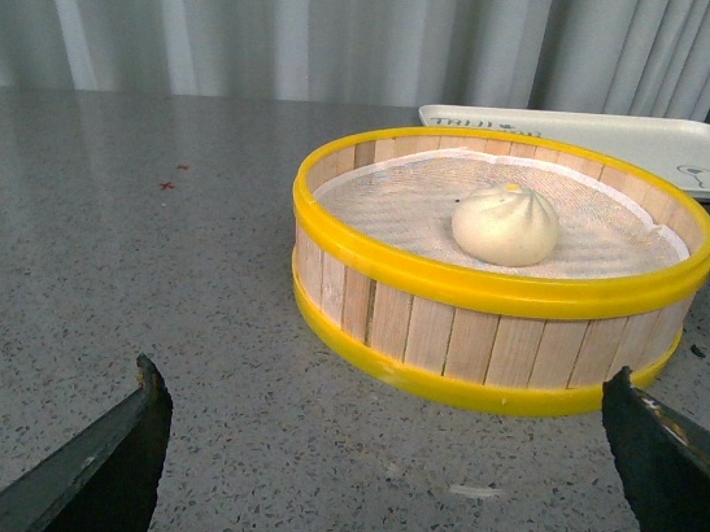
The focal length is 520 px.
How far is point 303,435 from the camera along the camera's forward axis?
0.670 ft

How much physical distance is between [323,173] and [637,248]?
18.8cm

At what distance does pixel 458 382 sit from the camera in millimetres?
218

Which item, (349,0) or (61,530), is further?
(349,0)

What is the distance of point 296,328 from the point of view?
0.872ft

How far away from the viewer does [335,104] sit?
0.738 m

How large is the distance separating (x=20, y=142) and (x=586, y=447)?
1.859 ft

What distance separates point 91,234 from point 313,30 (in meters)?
0.463

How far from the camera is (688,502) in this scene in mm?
79

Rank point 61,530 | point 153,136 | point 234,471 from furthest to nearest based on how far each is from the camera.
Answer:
point 153,136, point 234,471, point 61,530

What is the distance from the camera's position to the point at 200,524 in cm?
16.8

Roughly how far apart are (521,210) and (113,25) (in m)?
0.650

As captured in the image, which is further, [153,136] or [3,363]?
[153,136]

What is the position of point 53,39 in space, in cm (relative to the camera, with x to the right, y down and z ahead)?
(-41.3, -31.1, 70.3)

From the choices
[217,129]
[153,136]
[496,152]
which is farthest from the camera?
[217,129]

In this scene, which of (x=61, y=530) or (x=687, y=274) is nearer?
(x=61, y=530)

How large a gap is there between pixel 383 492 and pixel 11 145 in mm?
514

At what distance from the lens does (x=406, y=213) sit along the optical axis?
13.12 inches

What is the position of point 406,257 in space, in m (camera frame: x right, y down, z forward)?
(0.020, -0.003, 0.206)

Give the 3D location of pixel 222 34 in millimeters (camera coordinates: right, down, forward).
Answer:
(-177, -309, 695)

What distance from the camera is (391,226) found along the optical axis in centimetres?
31.6

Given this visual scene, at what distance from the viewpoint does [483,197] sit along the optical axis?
286 millimetres

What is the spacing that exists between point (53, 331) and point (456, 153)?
284 mm
